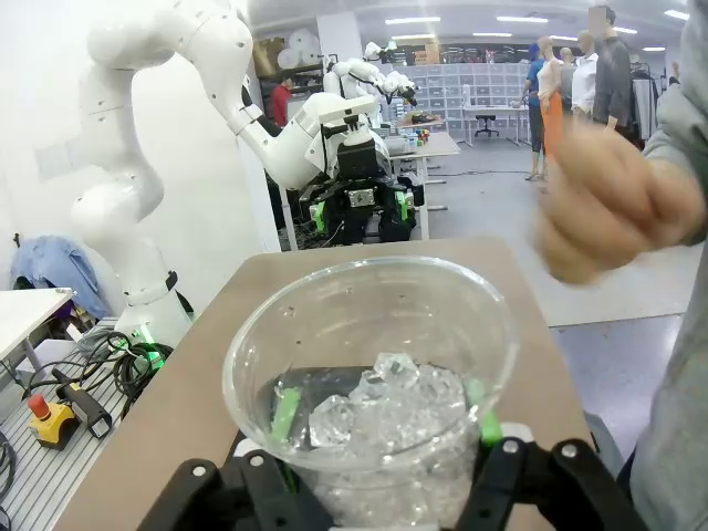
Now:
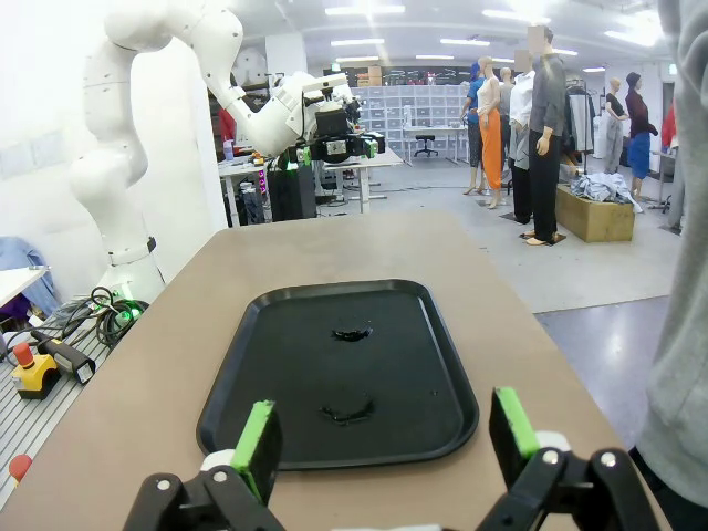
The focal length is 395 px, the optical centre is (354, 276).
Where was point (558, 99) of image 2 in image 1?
[623, 87]
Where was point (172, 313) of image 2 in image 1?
[179, 386]
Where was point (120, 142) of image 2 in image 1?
[126, 172]
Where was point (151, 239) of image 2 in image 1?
[171, 274]
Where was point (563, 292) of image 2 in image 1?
[626, 299]
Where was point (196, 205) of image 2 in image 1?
[239, 204]
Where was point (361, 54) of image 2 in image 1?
[416, 32]
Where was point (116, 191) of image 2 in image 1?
[123, 231]
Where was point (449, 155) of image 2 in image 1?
[510, 135]
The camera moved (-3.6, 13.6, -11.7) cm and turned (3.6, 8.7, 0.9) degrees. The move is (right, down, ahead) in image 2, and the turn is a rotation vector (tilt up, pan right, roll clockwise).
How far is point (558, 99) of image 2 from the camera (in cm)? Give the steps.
Same point in image 1: (623, 87)
Lens distortion: too large to triangulate
Depth by eye: about 254.7 cm
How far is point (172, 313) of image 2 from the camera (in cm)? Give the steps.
Same point in image 1: (179, 386)
Lens distortion: too large to triangulate
Depth by eye: about 58.3 cm
